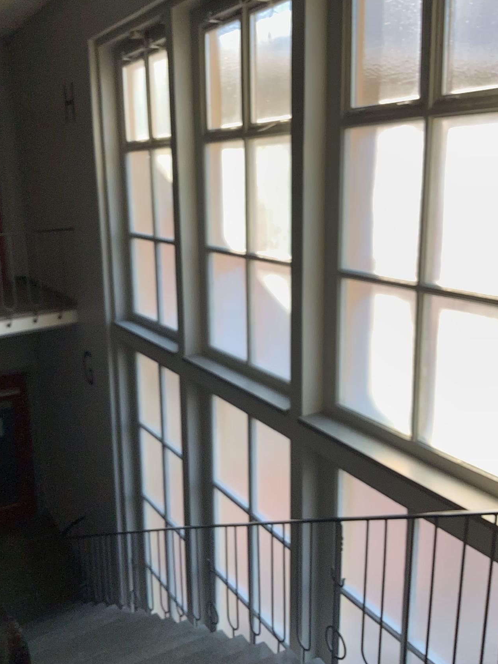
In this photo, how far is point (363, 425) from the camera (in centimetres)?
374

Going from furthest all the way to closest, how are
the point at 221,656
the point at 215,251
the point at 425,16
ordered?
the point at 215,251
the point at 221,656
the point at 425,16

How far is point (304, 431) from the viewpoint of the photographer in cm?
402

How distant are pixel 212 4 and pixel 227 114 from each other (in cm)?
73

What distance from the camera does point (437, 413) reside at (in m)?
3.24

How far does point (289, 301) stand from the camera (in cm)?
396

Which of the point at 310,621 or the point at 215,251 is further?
the point at 215,251

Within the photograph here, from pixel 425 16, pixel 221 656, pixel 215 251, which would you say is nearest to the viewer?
pixel 425 16

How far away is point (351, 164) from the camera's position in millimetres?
3706

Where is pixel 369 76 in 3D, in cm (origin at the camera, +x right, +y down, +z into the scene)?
(68, -145, 360)

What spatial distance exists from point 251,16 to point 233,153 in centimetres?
91

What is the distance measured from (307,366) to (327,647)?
1871 millimetres

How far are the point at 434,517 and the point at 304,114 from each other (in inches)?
89.4

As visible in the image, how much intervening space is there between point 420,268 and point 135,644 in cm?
359

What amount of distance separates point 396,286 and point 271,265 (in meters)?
1.27

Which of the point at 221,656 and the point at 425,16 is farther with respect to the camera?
the point at 221,656

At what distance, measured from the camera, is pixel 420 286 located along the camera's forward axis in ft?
10.6

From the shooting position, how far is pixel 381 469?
338 cm

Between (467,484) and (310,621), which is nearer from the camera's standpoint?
(467,484)

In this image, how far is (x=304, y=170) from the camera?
3678mm

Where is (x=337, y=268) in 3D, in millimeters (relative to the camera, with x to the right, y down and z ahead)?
(518, -374, 3775)

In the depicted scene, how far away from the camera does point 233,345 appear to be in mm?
4956

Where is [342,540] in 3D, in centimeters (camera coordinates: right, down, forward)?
(59, 132, 408)
